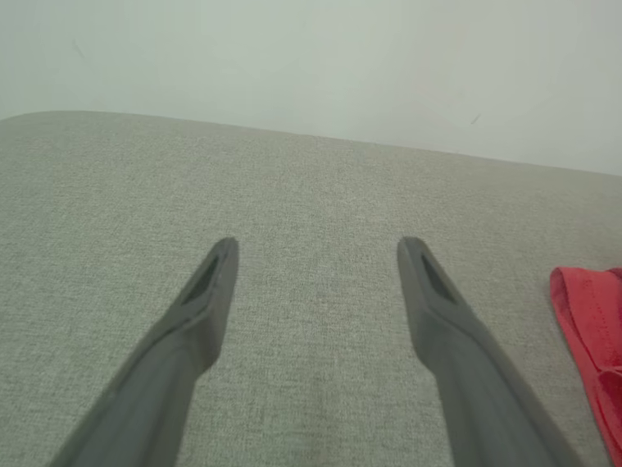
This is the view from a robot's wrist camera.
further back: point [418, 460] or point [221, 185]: Point [221, 185].
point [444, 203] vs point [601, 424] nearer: Point [601, 424].
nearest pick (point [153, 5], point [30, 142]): Point [30, 142].
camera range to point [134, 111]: 22.8 inches.
